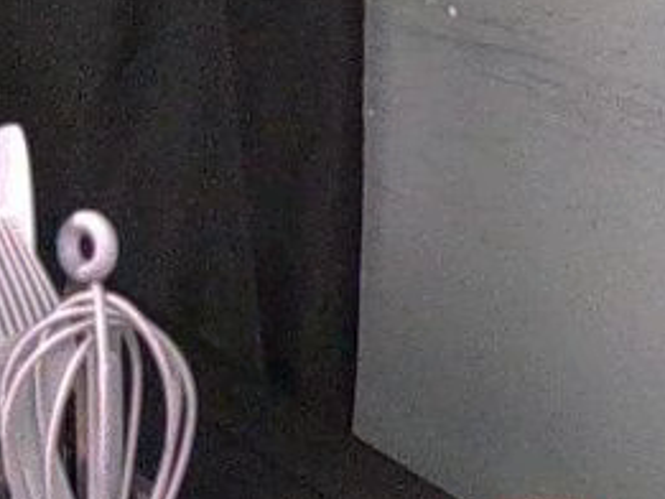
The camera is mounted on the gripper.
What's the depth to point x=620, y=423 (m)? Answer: 0.829 meters
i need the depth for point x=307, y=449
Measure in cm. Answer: 58.0 centimeters
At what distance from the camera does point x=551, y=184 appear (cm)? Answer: 80.6 centimeters
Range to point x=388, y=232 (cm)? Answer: 96.4 centimeters
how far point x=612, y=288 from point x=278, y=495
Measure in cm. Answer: 36.6 centimeters
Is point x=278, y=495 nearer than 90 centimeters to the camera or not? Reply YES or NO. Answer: YES
